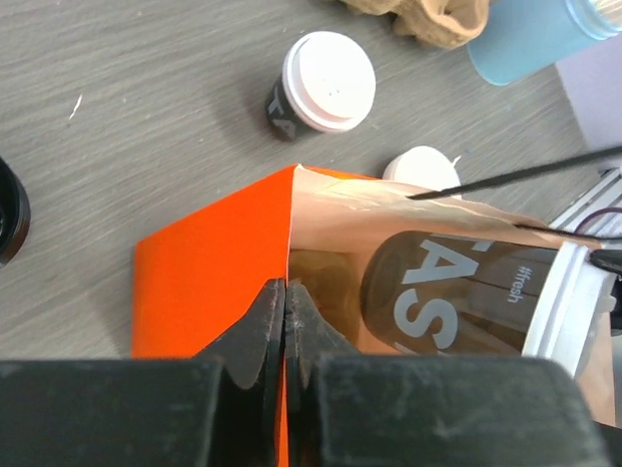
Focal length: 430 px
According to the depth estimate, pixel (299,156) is 47.6 centimetres from the camera.
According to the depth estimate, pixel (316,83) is 36.9 centimetres from the camera.
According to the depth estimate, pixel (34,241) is 35.1 centimetres from the camera.
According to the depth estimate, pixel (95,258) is 37.2 centimetres from the camera.
